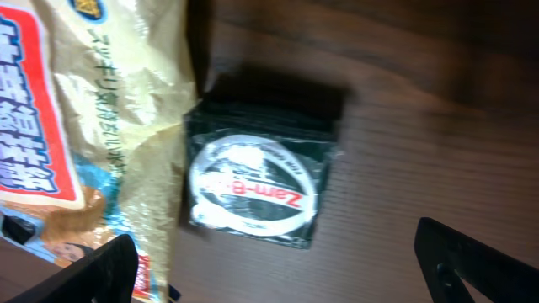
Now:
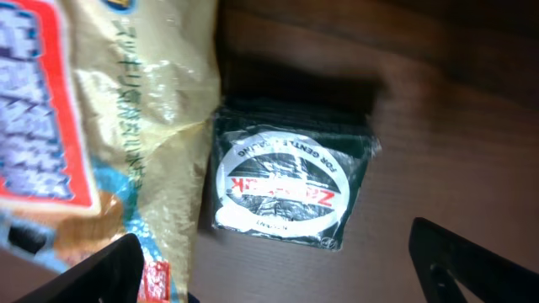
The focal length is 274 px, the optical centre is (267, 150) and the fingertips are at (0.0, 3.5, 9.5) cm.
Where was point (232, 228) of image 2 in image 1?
[208, 225]
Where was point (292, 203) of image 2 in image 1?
[263, 203]
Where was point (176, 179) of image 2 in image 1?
[154, 177]
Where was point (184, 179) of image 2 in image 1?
[161, 177]
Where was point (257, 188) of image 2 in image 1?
[229, 188]
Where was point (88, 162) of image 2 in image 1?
[71, 158]
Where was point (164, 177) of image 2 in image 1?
[143, 174]
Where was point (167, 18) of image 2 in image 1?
[136, 27]
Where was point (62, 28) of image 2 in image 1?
[42, 35]
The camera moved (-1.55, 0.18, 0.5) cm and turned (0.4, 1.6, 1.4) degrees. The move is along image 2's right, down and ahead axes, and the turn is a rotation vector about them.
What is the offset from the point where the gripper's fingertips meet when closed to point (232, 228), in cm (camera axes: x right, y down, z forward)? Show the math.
Match in image 1: (208, 225)
Lens distortion: small
With the camera's turn undone = (208, 225) rotated by (-0.4, -1.6, -1.4) degrees = (202, 229)
Shift in x = 202 − 232 = -30 px
Pixels from centre = 202 − 267 = -65 px
Depth = (focal length × move right − pixels from centre × move ahead) ÷ shift = (274 × (-1.55) − (-65) × 0.5) ÷ (-30) = (-424.7 − (-32.5)) ÷ (-30) = -392.2 ÷ (-30) = 13.1 cm
Right of the camera = (x − centre x) × depth ÷ focal length = (232 − 267) × 13.1 ÷ 274 = -1.7 cm
Down from the camera = (y − centre y) × depth ÷ focal length = (228 − 150) × 13.1 ÷ 274 = 3.7 cm
Offset = (right, down, depth) − fingertips = (-1.7, 3.7, 13.1) − (0.0, 3.5, 9.5) = (-1.7, 0.2, 3.6) cm
Would the fingertips close on that exact spot? no
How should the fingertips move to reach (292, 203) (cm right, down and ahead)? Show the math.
Match in image 1: (263, 203)
Lens distortion: small
With the camera's turn undone = (263, 203) rotated by (-0.4, -1.6, -1.4) degrees = (257, 205)
Shift in x = 257 − 292 = -35 px
Pixels from centre = 257 − 267 = -10 px
Depth = (focal length × move right − pixels from centre × move ahead) ÷ shift = (274 × (-1.55) − (-10) × 0.5) ÷ (-35) = (-424.7 − (-5)) ÷ (-35) = -419.7 ÷ (-35) = 12.0 cm
Right of the camera = (x − centre x) × depth ÷ focal length = (292 − 267) × 12.0 ÷ 274 = 1.1 cm
Down from the camera = (y − centre y) × depth ÷ focal length = (203 − 150) × 12.0 ÷ 274 = 2.3 cm
Offset = (right, down, depth) − fingertips = (1.1, 2.3, 12.0) − (0.0, 3.5, 9.5) = (1.1, -1.2, 2.5) cm
Would the fingertips close on that exact spot? no
